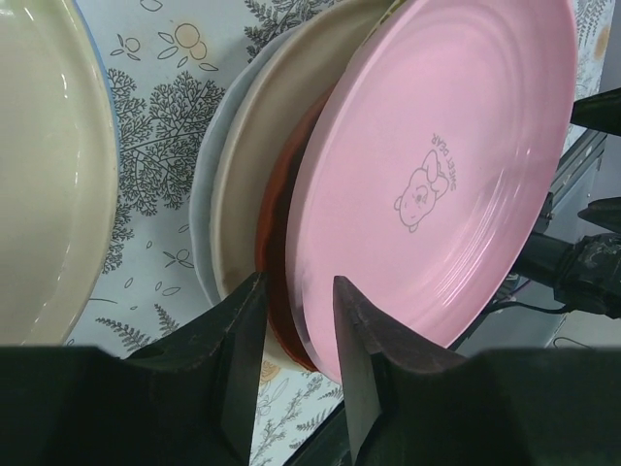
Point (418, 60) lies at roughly 15 cm from the camera.
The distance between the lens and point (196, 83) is 18 cm.
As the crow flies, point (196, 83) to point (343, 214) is 9 cm.
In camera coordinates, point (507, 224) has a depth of 24 cm.
